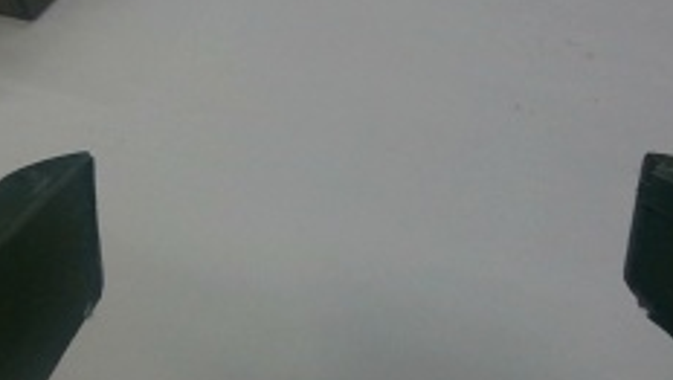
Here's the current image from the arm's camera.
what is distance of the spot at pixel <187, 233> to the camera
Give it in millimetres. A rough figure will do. 227
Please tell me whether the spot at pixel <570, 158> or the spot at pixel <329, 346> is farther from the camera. spot at pixel <570, 158>
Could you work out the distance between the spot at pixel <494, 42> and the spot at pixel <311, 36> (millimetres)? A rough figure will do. 87
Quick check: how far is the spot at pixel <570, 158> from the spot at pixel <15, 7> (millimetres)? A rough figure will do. 262
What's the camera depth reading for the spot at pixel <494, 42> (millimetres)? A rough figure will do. 298
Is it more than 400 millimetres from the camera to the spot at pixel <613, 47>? no
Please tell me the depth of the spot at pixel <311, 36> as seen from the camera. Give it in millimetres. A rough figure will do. 299
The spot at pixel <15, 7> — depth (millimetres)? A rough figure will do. 292
